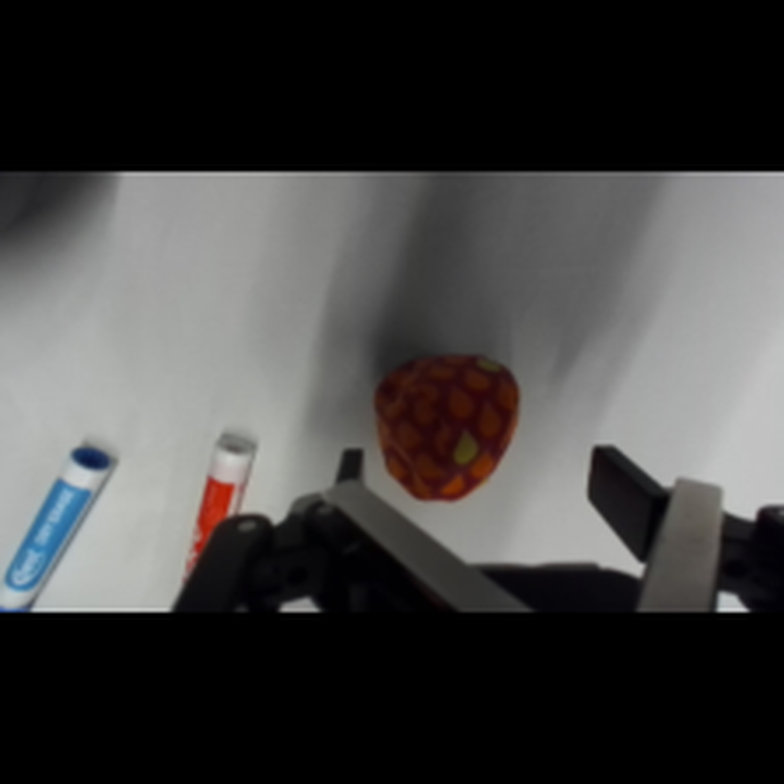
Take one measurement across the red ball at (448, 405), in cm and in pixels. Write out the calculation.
Physical size ≈ 5.6 cm
Edges: (448, 355), (448, 498)
Apparent size = 498 - 355 = 143 px
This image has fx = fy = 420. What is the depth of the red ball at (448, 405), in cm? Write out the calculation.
Depth = focal length × physical size / apparent size = 420 × 5.6 / 143 = 16.4 cm
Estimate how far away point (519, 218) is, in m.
0.190
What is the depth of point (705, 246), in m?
0.200
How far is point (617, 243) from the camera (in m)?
0.196
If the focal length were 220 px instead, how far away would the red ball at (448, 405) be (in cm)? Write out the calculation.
Depth = focal length × physical size / apparent size = 220 × 5.6 / 143 = 8.6 cm
